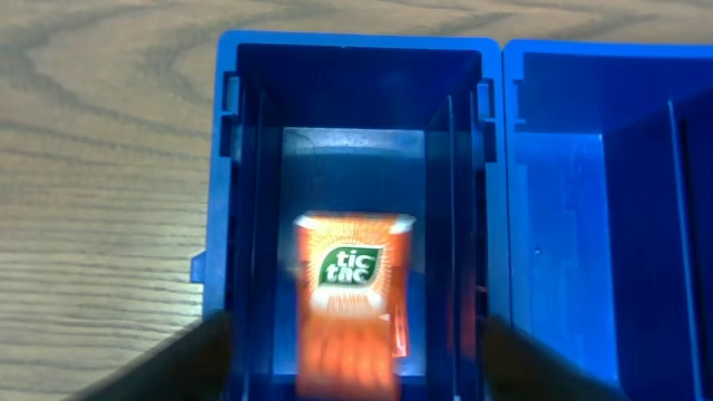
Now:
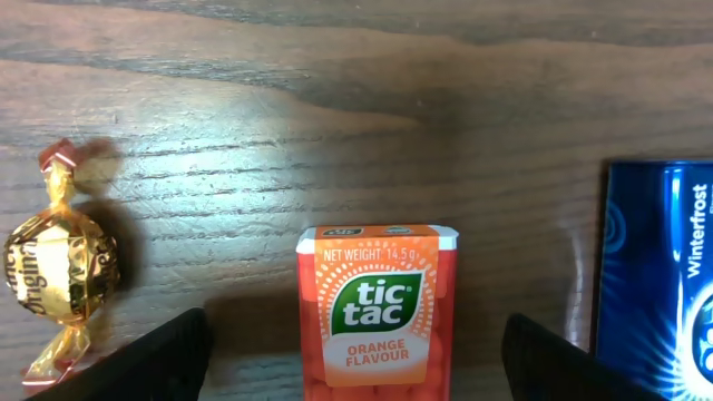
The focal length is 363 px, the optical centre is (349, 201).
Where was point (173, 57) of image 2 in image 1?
out of view
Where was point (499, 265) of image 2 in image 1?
out of view
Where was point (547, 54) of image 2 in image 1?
out of view
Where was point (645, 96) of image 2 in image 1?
out of view
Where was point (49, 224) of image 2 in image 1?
out of view
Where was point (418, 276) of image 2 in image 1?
moved
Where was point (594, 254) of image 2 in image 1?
out of view
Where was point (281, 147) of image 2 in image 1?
out of view
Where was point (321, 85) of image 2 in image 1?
out of view
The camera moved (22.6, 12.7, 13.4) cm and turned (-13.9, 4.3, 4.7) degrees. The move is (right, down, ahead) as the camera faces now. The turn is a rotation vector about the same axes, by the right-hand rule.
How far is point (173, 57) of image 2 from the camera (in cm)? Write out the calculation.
In image 1: out of view, so can't triangulate
Depth ≈ 9.2 cm
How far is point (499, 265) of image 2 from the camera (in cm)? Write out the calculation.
In image 1: out of view, so can't triangulate
Depth ≈ 10.6 cm
